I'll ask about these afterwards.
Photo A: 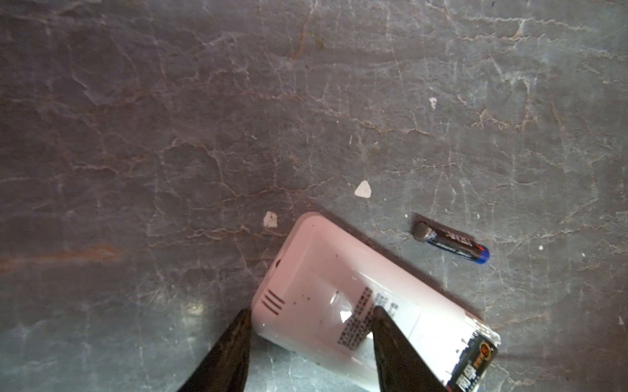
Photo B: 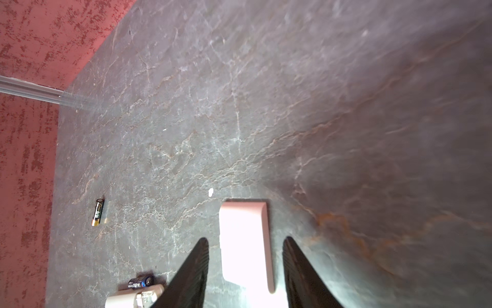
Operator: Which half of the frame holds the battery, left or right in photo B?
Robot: Left
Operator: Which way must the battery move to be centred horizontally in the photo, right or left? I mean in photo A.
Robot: Left
